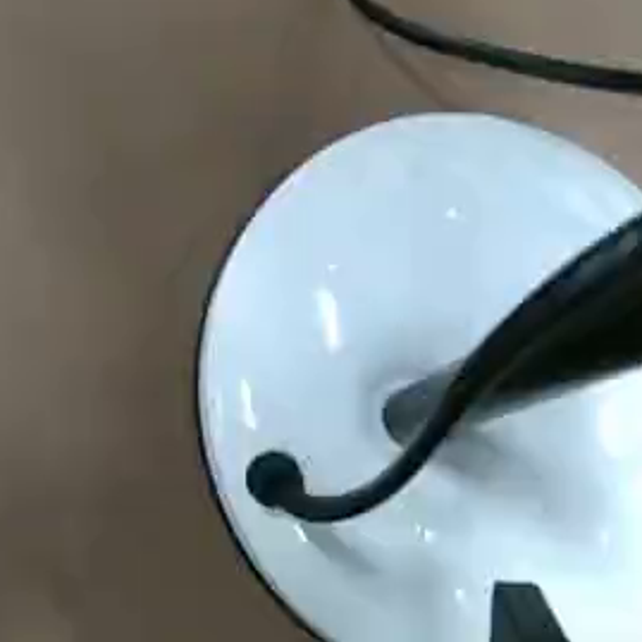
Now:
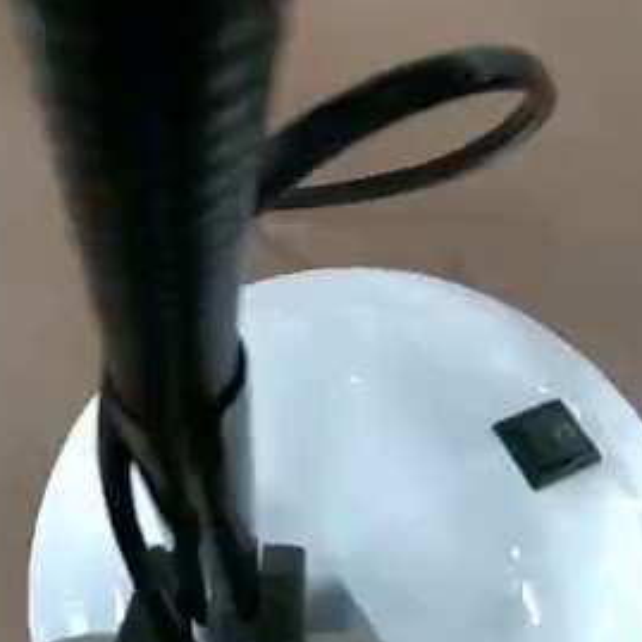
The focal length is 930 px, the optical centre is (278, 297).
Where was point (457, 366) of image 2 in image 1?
[578, 214]
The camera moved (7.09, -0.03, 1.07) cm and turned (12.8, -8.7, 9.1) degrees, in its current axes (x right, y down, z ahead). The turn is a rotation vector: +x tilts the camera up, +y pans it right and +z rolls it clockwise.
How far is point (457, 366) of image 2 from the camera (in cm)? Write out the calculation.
In image 1: (578, 214)
Lens distortion: small
Corrected for the turn = (578, 214) rotated by (-12.8, 8.7, -9.1) degrees = (741, 362)
Parallax in x = 741 - 457 = 284 px
Pixels from centre = 741 - 278 = 463 px
Depth = (focal length * move right - pixels from centre * move ahead) / parallax = (930 * 7.09 - 463 * 1.07) / 284 = (6593.7 - 495.41) / 284 = 6098.29 / 284 = 21.5 cm
